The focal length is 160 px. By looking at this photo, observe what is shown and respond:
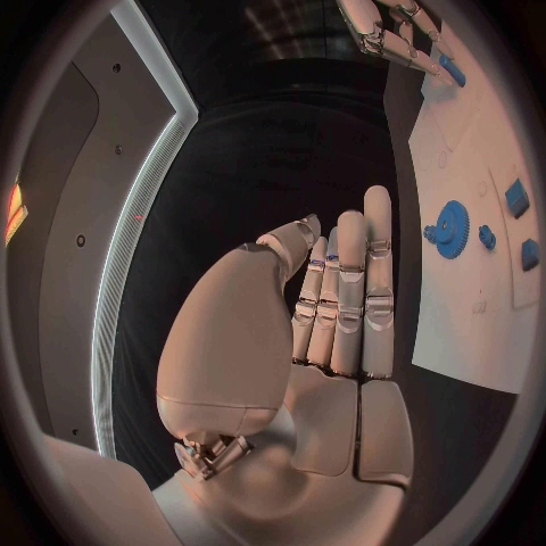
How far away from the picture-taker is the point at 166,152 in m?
1.105

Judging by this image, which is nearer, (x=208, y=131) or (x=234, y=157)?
(x=234, y=157)

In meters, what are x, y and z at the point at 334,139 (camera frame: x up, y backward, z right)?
(0.538, -0.628, 0.302)

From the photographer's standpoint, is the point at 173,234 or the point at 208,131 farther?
the point at 208,131

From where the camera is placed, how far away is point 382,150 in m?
0.537

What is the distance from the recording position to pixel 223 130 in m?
0.961

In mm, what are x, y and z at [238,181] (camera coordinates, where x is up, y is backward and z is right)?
(389, -752, -197)

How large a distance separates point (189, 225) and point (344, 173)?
32.93 inches

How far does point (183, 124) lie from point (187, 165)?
72.6cm

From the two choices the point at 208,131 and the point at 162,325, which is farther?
the point at 208,131

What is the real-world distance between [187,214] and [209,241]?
29.5 centimetres

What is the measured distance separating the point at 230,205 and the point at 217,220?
3.45 inches

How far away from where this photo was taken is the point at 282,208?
2.071 ft

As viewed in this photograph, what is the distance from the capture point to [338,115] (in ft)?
2.161

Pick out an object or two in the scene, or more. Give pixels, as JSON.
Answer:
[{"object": "gear", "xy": [452, 228]}]

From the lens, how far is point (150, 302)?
0.755 metres

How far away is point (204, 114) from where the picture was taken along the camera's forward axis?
4.034 feet

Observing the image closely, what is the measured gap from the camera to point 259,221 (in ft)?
2.138
